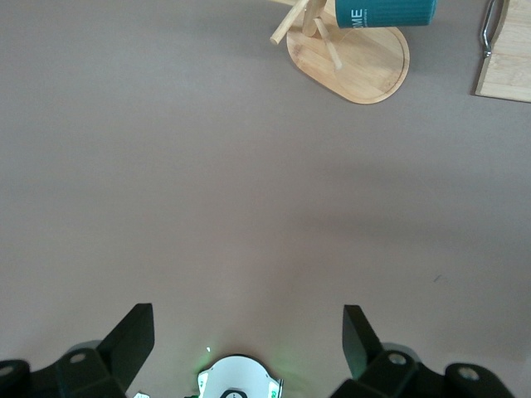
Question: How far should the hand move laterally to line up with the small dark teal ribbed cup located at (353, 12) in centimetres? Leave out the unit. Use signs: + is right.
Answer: 10.1

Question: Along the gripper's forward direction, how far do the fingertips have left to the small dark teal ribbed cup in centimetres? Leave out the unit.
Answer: 20.1

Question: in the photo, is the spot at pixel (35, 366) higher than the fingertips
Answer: no

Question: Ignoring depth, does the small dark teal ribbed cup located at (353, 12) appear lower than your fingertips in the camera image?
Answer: no

